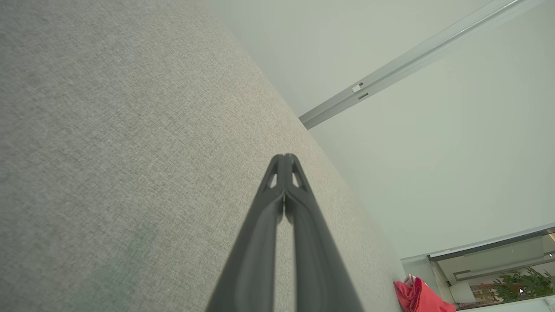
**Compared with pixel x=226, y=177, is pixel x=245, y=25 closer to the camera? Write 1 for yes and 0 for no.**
0

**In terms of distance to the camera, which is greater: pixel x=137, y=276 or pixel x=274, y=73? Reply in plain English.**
Between pixel x=137, y=276 and pixel x=274, y=73, the more distant from the lens is pixel x=274, y=73.

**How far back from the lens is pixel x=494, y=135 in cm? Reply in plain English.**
The estimated depth of pixel x=494, y=135 from the camera is 70.3 centimeters.

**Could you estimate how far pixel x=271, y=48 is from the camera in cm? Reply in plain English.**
In camera coordinates, pixel x=271, y=48 has a depth of 67.3 centimeters.

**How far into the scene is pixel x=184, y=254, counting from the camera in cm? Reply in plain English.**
Pixel x=184, y=254 has a depth from the camera of 15.2 centimeters.

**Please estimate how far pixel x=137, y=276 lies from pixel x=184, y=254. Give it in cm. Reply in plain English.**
In the real scene, pixel x=137, y=276 and pixel x=184, y=254 are separated by 3.2 centimeters, point to point.

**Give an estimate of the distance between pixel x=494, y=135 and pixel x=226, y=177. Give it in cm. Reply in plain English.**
The vector from pixel x=494, y=135 to pixel x=226, y=177 has a length of 94.8 centimeters.

